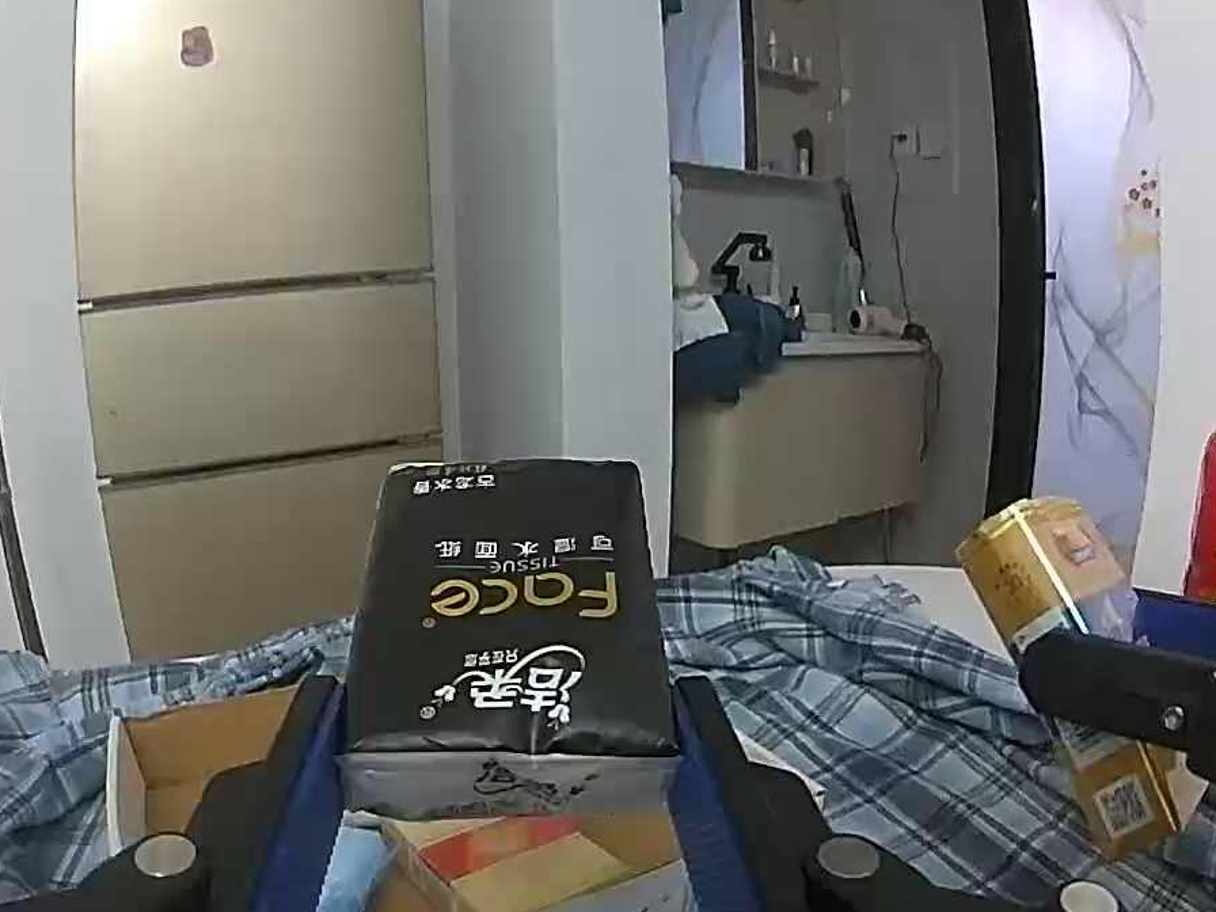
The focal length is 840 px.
If a cord tied at the lens exactly reached the black tissue pack, would it be too short for the gold refrigerator?
Yes.
Scanning upward from the bottom edge of the image, which of the black tissue pack or the gold refrigerator do you hit last?
The gold refrigerator.
With focus locked on the gold refrigerator, does the black tissue pack sit behind the focus or in front of the focus?
In front of the focus.
If you removed whichever of the gold refrigerator or the black tissue pack is further left in the image, which would remain?
The black tissue pack.
Suppose the gold refrigerator gets flicked horizontally so it crosses the whole picture before leaving. Does it go right or left?
Right.
